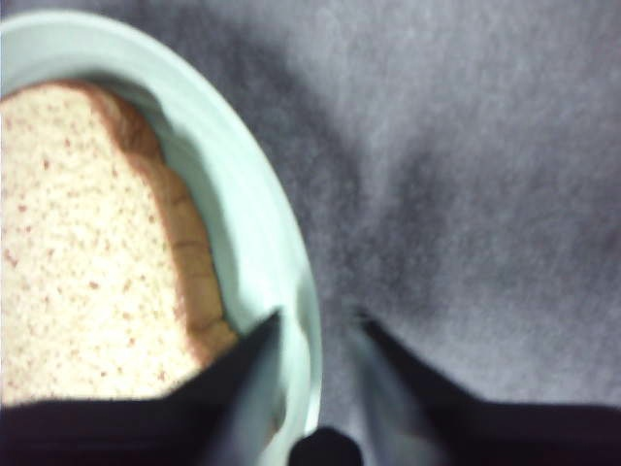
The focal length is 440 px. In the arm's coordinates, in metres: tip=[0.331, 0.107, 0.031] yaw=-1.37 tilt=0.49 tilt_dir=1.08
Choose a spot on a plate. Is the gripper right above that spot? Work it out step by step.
Plate: pixel (210, 148)
Spot straight below the gripper: (321, 336)
Gap right in the picture ≈ -0.047 m
Gap up in the picture ≈ 0.055 m
Picture right, in the arm's axes = (cos(yaw), sin(yaw)) = (cos(-1.37), sin(-1.37)) = (0.199, -0.980)
Picture up, in the arm's axes = (-sin(yaw), cos(yaw)) = (0.980, 0.199)
Move = gap right × picture right + gap up × picture up = -0.047 × (0.199, -0.980) + 0.055 × (0.980, 0.199) = (0.045, 0.057) m
New position = tip + move = (0.331, 0.107) + (0.045, 0.057) = (0.376, 0.164) m
Distance to move = √(0.045² + 0.057²) = 0.073 m
Lined up (within 0.02 m)? 0.073 ≥ 0.02, so no
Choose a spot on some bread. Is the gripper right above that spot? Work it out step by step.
Bread: pixel (113, 305)
Spot straight below the gripper: (321, 336)
Gap right in the picture ≈ -0.077 m
Gap up in the picture ≈ 0.000 m
Picture right, in the arm's axes = (cos(yaw), sin(yaw)) = (cos(-1.37), sin(-1.37)) = (0.199, -0.980)
Picture up, in the arm's axes = (-sin(yaw), cos(yaw)) = (0.980, 0.199)
Move = gap right × picture right + gap up × picture up = -0.077 × (0.199, -0.980) + 0.000 × (0.980, 0.199) = (-0.015, 0.075) m
New position = tip + move = (0.331, 0.107) + (-0.015, 0.075) = (0.316, 0.182) m
Distance to move = √((-0.015)² + 0.075²) = 0.076 m
Lined up (within 0.02 m)? 0.076 ≥ 0.02, so no
